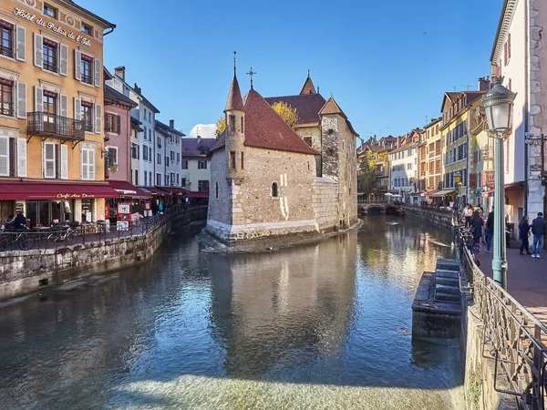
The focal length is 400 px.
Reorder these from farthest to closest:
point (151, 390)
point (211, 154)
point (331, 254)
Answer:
point (211, 154) → point (331, 254) → point (151, 390)

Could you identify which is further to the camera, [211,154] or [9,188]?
[211,154]

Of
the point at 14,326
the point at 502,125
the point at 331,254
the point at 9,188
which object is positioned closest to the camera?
the point at 502,125

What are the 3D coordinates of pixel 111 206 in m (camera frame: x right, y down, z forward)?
(-11.74, 0.10, 28.92)

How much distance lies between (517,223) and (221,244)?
1663cm

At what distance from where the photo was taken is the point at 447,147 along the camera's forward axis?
47.9 meters

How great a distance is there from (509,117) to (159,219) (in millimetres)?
25231

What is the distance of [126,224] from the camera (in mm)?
21250

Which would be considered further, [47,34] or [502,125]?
[47,34]

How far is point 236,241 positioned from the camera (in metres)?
25.3

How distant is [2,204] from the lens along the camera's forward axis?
17156mm

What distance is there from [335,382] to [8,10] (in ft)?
63.3

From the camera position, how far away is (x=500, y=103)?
237 inches

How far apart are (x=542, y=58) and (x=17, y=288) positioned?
67.0 ft

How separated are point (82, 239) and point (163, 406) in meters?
12.8

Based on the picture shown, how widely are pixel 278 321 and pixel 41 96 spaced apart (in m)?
15.2

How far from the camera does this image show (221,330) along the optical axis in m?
11.0

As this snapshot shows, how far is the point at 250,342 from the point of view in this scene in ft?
33.3

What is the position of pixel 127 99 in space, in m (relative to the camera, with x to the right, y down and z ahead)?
(-10.58, -7.62, 28.84)

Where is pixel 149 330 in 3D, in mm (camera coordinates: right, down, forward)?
(-3414, 3465, 11023)

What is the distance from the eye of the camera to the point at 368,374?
8.48 metres

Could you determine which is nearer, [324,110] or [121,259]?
[121,259]

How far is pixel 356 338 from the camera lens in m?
10.4
